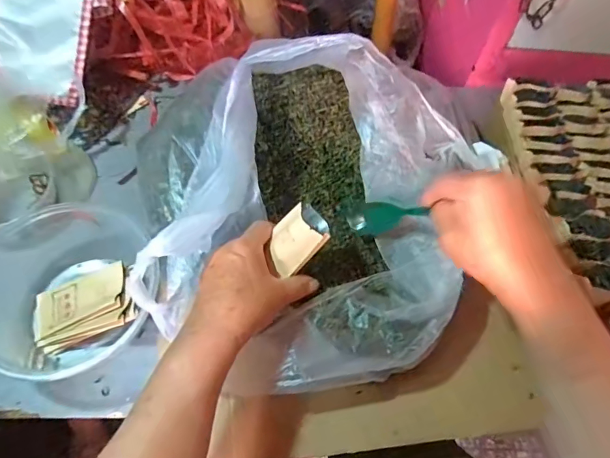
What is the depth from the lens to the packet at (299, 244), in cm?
39.3
